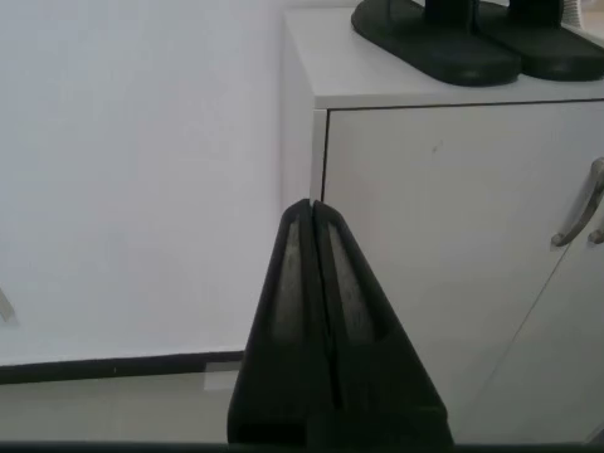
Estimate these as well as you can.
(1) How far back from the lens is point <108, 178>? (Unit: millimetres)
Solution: ~476 millimetres
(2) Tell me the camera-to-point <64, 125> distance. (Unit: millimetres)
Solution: ~431 millimetres
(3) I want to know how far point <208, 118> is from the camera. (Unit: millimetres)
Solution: ~449 millimetres
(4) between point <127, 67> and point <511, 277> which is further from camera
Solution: point <127, 67>
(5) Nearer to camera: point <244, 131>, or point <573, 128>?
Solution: point <573, 128>
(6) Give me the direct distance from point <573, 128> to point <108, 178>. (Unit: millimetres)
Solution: ~453 millimetres
